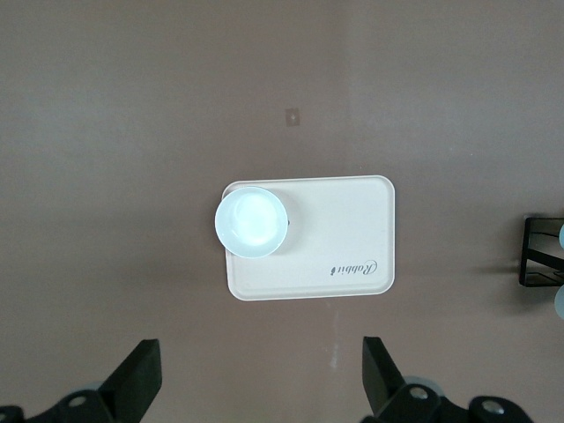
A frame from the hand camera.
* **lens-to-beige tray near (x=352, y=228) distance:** 24 in.
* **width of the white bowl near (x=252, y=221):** 5 in.
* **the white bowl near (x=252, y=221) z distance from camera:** 23 in.
